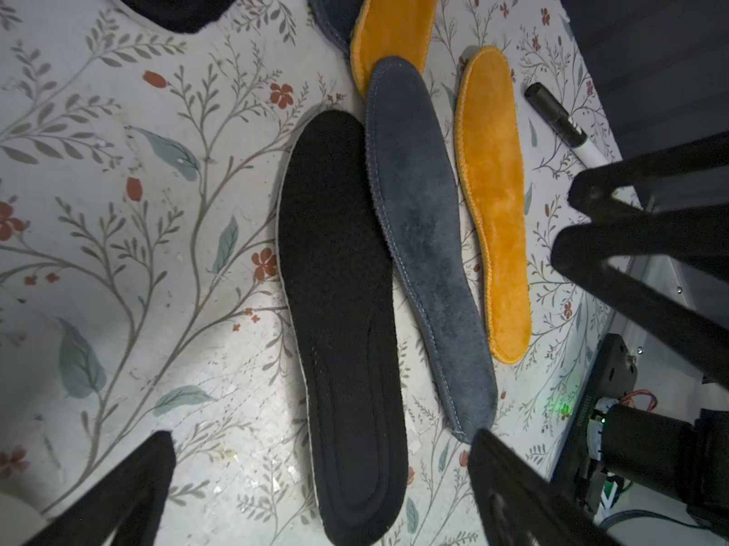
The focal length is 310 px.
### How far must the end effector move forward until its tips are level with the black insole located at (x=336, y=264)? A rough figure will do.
10 centimetres

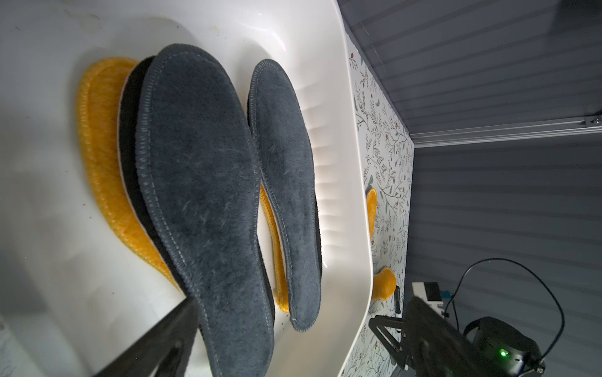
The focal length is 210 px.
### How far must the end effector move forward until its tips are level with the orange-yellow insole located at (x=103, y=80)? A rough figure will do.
7 centimetres

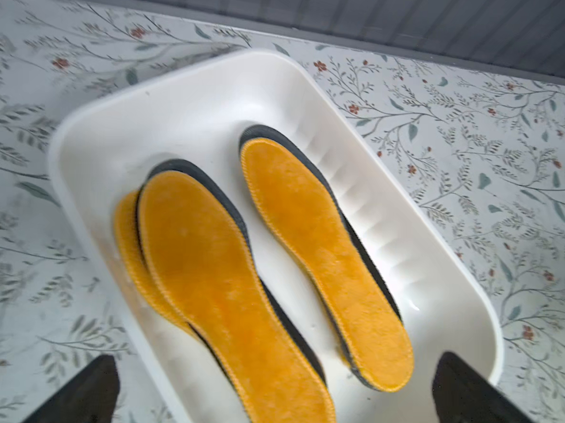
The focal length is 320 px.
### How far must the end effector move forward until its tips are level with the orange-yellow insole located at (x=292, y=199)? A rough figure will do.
20 centimetres

